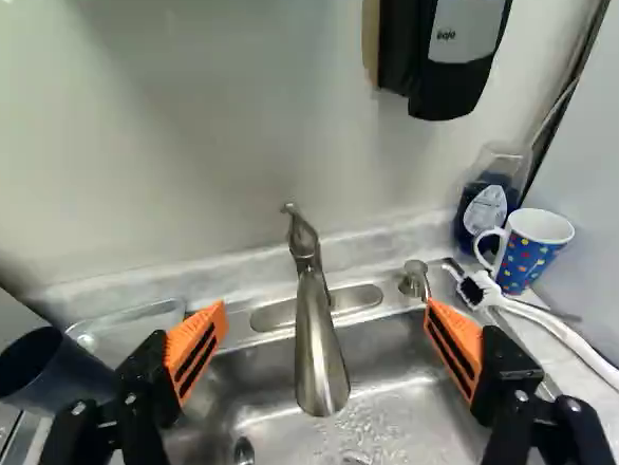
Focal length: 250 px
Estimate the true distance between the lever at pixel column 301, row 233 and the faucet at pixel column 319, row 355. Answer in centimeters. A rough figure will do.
Approx. 19 centimeters.

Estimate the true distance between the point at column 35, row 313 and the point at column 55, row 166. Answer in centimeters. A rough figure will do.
Approx. 32 centimeters.

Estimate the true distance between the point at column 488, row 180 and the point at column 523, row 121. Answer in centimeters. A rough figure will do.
Approx. 13 centimeters.

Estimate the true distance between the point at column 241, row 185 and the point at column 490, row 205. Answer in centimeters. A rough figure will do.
Approx. 44 centimeters.

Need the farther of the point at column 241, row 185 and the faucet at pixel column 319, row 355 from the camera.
The point at column 241, row 185.

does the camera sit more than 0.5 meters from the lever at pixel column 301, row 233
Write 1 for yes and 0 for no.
0

